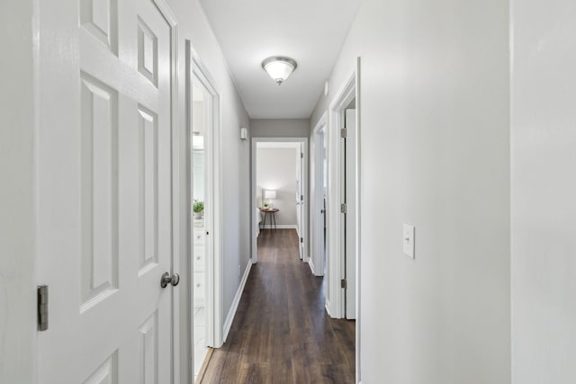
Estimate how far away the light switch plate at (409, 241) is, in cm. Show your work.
Opposite edges: (408, 224), (408, 256)
Physical size ≈ 12.7 cm
Size in pixels = 256 − 224 = 32 px
Focal length ≈ 270 px
Distance = focal length × physical size / size in pixels = 270 × 12.7 / 32 = 107.2 cm
